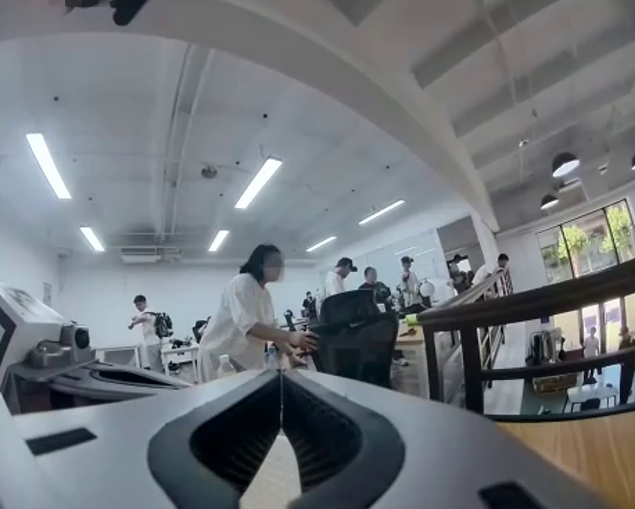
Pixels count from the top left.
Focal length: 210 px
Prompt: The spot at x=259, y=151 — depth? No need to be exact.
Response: About 3.2 m

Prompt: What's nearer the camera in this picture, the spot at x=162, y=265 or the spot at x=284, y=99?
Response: The spot at x=284, y=99

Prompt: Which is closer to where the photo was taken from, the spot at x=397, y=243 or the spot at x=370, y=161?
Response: The spot at x=370, y=161

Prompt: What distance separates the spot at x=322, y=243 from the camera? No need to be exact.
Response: About 6.2 m

